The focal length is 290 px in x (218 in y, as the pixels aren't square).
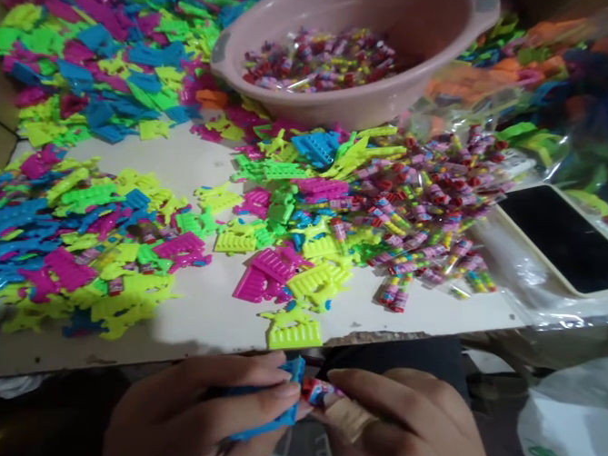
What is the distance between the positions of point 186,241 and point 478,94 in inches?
21.21

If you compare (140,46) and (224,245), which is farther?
(140,46)

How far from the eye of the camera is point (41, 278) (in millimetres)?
256

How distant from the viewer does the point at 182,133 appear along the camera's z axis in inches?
19.13

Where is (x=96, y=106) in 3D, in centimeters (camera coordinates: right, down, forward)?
(-34.6, -26.7, 45.6)

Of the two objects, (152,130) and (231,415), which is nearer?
(231,415)

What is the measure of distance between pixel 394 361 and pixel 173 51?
0.771m

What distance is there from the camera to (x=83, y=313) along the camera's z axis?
0.302 meters

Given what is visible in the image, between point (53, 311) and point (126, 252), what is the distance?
10.6 centimetres

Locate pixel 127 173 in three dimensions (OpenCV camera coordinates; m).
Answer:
(-0.271, -0.110, 0.419)

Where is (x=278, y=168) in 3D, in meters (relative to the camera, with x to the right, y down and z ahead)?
(-0.036, -0.103, 0.381)

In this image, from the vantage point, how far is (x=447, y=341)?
1.199 ft

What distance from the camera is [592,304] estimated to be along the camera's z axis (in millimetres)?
321

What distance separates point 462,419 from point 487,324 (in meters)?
0.231

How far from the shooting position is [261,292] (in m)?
0.324

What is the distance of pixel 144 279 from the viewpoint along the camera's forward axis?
319 millimetres

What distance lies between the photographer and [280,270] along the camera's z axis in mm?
330

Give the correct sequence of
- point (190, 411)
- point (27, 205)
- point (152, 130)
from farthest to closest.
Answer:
1. point (152, 130)
2. point (27, 205)
3. point (190, 411)

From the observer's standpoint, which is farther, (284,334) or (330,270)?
(330,270)

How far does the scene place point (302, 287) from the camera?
0.326 metres

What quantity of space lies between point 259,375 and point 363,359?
1.041 feet

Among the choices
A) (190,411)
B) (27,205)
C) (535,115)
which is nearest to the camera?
(190,411)

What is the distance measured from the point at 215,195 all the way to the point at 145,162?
152 millimetres
